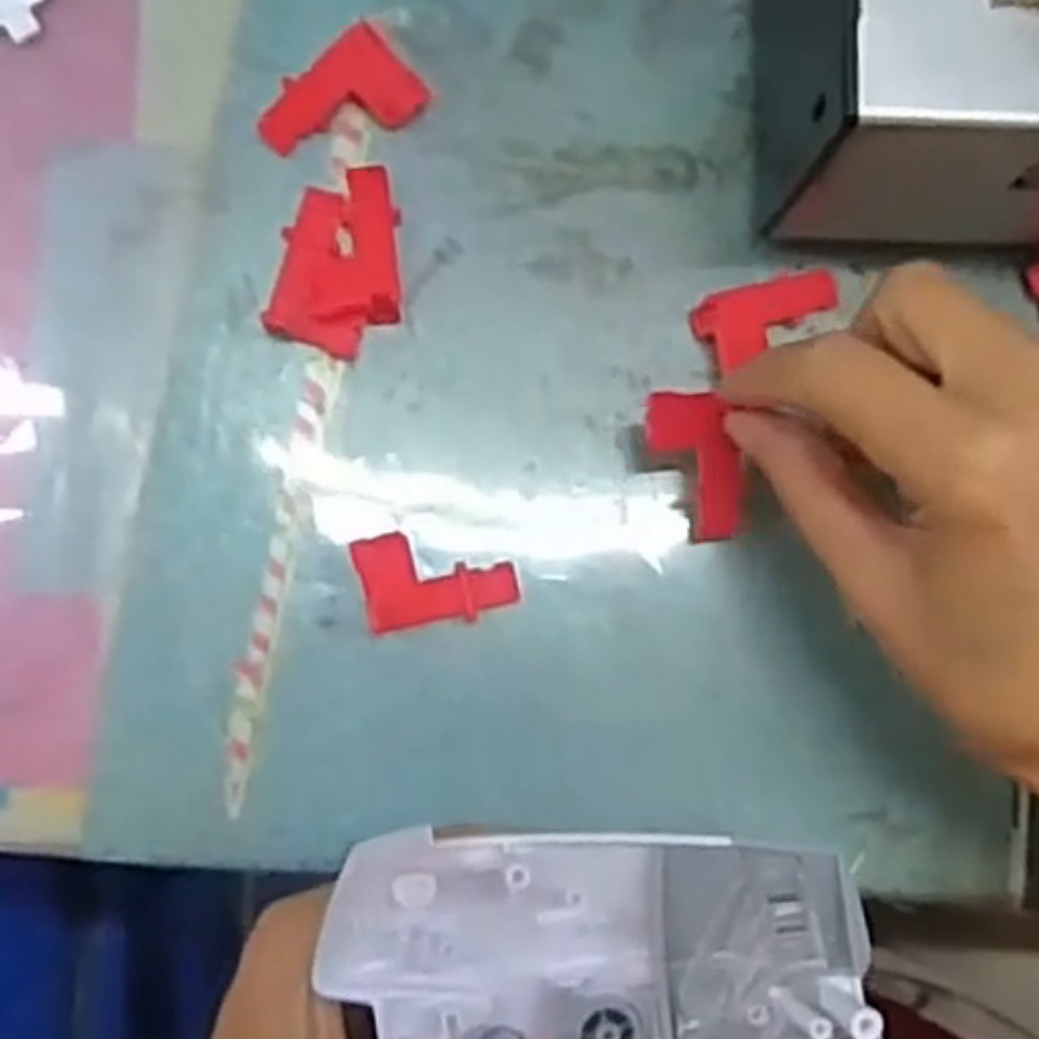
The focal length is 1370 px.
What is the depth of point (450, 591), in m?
0.321
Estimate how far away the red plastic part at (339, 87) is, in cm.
32.6
